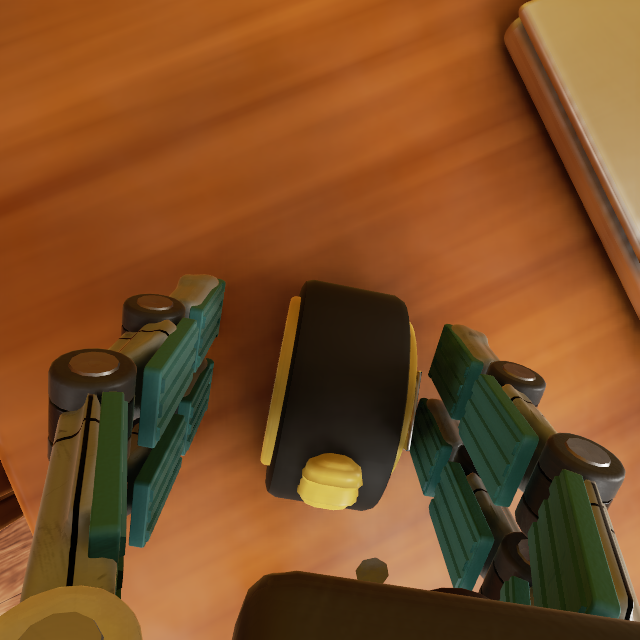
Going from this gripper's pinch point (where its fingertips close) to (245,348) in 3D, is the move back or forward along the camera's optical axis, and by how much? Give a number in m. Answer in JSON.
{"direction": "forward", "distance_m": 0.042}

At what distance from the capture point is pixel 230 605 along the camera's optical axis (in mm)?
182

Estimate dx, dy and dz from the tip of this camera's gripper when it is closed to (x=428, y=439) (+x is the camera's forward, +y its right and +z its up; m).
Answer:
(0.005, 0.033, -0.015)

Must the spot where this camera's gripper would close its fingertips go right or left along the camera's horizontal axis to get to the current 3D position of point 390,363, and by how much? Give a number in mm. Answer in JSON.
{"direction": "right", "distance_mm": 18}

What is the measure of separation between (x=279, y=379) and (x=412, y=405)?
0.04 metres

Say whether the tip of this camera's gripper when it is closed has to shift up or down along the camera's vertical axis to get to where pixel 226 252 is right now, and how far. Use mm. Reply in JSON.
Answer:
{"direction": "up", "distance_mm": 48}

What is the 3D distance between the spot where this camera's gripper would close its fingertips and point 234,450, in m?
0.06

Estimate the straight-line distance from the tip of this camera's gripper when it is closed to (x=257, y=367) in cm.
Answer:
4.9

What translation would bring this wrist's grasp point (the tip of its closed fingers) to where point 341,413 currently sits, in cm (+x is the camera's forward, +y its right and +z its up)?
(-2.3, 0.5, -0.2)

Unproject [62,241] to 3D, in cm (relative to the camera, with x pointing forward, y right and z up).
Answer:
(18.7, -9.8, 3.0)

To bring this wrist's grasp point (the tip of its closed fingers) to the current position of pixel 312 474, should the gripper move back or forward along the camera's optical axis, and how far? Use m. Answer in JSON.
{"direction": "back", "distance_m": 0.024}

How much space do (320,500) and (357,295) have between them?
5.7cm

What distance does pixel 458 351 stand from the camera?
143 mm

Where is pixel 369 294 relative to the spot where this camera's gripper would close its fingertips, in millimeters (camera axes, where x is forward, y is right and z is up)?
(-2, 14, 30)

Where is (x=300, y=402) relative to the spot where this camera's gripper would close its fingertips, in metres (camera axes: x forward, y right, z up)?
(-0.024, -0.006, 0.001)

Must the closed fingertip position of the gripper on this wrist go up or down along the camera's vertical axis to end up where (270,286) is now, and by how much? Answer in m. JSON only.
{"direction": "up", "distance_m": 0.035}

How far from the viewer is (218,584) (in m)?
0.18

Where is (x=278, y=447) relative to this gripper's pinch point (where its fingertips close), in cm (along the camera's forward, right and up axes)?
(-2.2, -1.1, -1.1)

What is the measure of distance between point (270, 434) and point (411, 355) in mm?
44

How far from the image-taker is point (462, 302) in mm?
200
